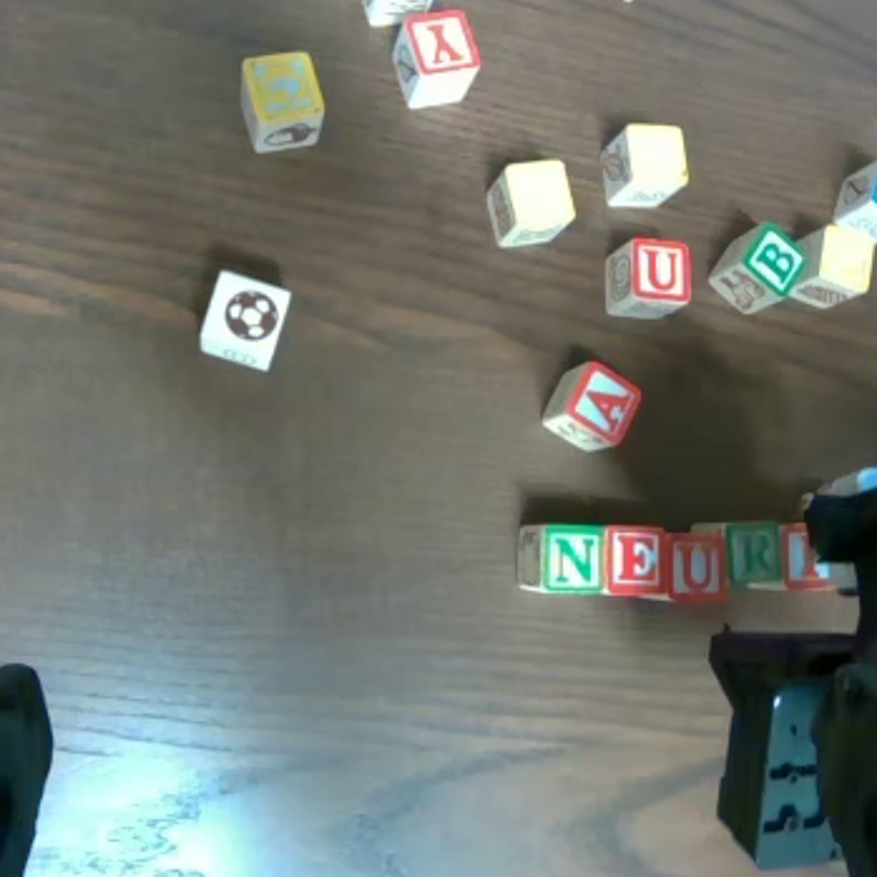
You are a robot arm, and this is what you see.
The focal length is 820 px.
Which sideways nudge to the yellow-faced cube at (282, 101) is the risky one with the red-faced cube at (652, 262) nearby, right or left from the camera's view?

Right.

If a reach ended at the yellow-faced cube at (282, 101) instead of the red-faced cube at (652, 262), which way must the arm go to fix it, left or right?

Right.

